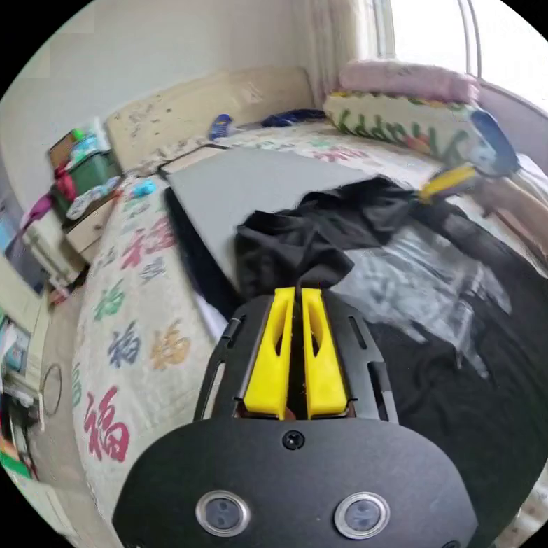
Can you measure pixel (412, 247) to pixel (232, 294) (centimeters)? Round it. Just the number.
38
Estimate how far pixel (124, 232) lies from pixel (199, 264) in the physical scene. Measure in centimeters. Round it. Just the number.
58
How far away from the viewer does pixel (211, 235) sit (centimeters)? Round it. Just the number.
51
Between pixel (227, 263) and pixel (124, 232), what's closest to the camera?
pixel (227, 263)
the depth at pixel (391, 129) (centimeters)? Round it. Just the number.
92
